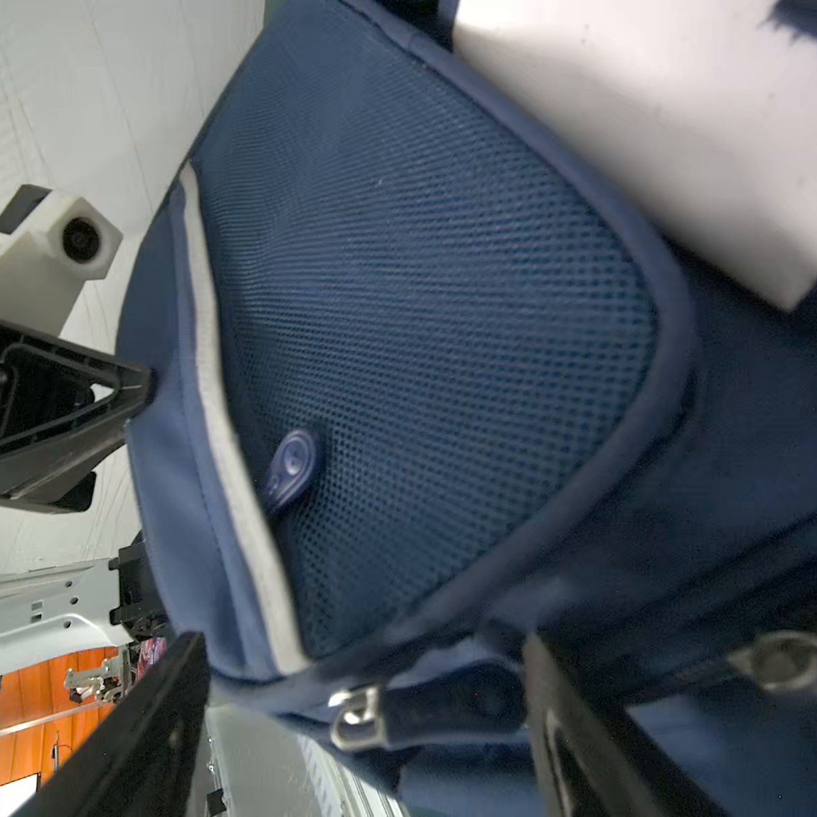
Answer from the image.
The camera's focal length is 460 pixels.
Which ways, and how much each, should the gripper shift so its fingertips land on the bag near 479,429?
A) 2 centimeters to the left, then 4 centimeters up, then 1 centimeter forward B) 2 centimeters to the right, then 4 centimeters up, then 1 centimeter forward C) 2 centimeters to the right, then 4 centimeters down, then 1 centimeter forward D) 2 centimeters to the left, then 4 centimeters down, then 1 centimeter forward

B)

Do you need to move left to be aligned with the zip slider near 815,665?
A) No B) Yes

A)

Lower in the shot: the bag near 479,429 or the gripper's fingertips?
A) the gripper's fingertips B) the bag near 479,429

A)

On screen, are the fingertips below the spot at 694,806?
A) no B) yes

A)

